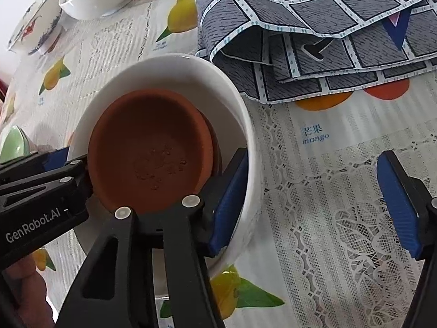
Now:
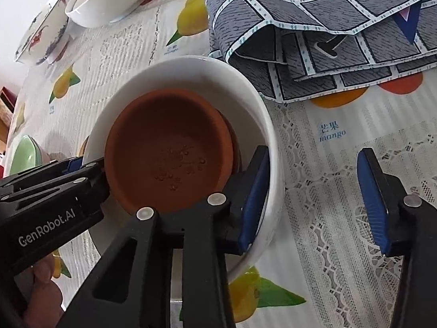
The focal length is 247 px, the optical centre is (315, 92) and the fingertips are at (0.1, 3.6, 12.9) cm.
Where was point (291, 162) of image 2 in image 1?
[273, 164]
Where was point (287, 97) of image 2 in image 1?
[271, 98]
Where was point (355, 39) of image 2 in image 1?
[342, 42]
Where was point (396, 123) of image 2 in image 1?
[380, 129]
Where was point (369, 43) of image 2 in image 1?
[356, 47]
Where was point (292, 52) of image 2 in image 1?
[278, 53]
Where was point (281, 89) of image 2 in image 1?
[265, 90]
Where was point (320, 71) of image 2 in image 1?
[305, 74]
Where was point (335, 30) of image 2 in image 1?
[322, 33]
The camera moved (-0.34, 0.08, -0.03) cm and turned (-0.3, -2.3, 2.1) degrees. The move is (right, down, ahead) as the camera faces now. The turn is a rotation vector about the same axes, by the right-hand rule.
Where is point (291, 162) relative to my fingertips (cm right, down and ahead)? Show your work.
In image 1: (273, 164)
Lens distortion: small
Without the rotation = (273, 164) rotated by (0.3, 2.3, -2.1) degrees = (286, 163)
Disparity in x = 286 - 291 = -5 px, too small to triangulate
Estimated depth ~ 14.4 cm
Right of the camera ~ -1.4 cm
Down from the camera ~ 4.3 cm
Offset = (right, down, depth) - fingertips = (-1.4, 4.3, 14.4) - (0.1, 3.6, 12.9) = (-1.5, 0.7, 1.5) cm
Between the fingers? maybe
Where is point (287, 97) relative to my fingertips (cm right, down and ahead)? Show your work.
In image 1: (271, 98)
Lens distortion: small
Without the rotation = (271, 98) rotated by (0.3, 2.3, -2.1) degrees = (281, 98)
Disparity in x = 281 - 287 = -6 px, too small to triangulate
Estimated depth ~ 14.7 cm
Right of the camera = (x - centre x) * depth / focal length = (287 - 315) * 14.7 / 247 = -1.7 cm
Down from the camera = (y - centre y) * depth / focal length = (97 - 92) * 14.7 / 247 = 0.3 cm
Offset = (right, down, depth) - fingertips = (-1.7, 0.3, 14.7) - (0.1, 3.6, 12.9) = (-1.8, -3.3, 1.8) cm
Between the fingers? no
